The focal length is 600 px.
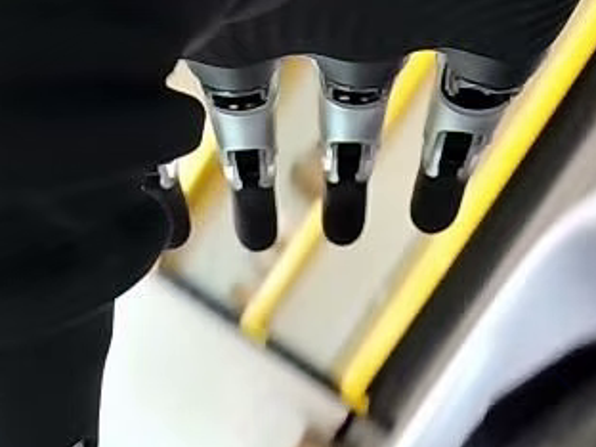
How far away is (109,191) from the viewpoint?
2.47 inches

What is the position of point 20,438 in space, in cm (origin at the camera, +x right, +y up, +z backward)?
(-3.0, -2.3, -6.2)

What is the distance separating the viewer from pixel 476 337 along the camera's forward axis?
332 millimetres

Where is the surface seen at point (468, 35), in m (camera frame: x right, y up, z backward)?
(0.024, 0.026, -0.092)

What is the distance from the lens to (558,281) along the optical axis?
1.058ft

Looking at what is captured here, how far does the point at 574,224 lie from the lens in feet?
1.038

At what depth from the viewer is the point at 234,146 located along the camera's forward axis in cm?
16.6

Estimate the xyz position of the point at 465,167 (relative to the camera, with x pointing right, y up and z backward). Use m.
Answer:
(0.043, 0.014, -0.159)

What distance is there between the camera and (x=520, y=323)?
32.5cm

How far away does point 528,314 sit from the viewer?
1.066 ft

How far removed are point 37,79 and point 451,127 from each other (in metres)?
0.112

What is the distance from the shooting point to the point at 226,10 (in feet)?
0.223

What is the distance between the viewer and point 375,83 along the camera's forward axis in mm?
143

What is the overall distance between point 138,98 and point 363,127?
0.104 m
